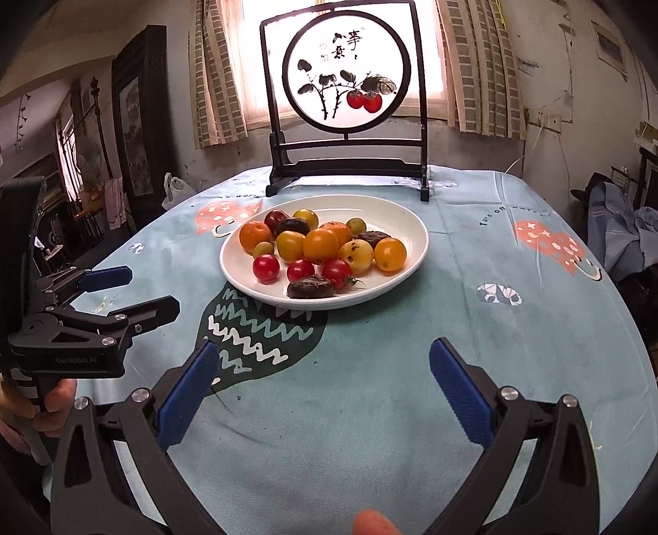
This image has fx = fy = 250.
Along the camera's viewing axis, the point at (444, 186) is 504 millimeters out.
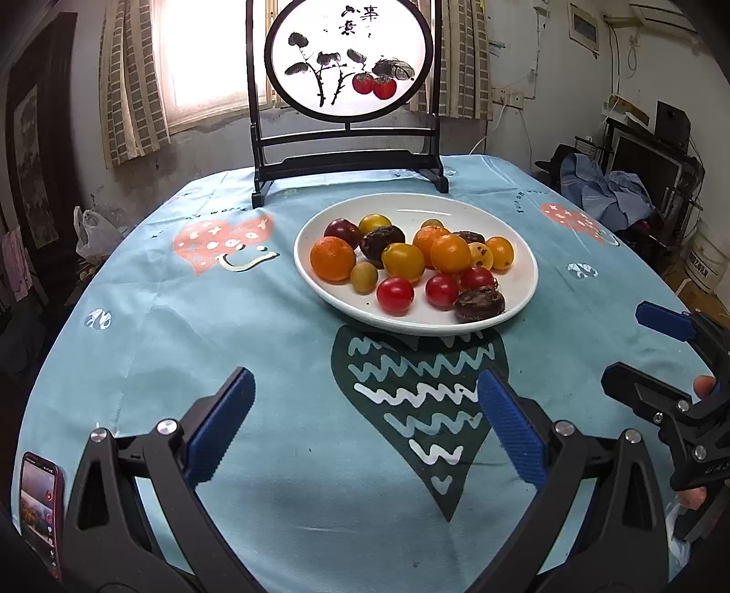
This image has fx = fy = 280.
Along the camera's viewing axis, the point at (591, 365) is 185 millimeters out.
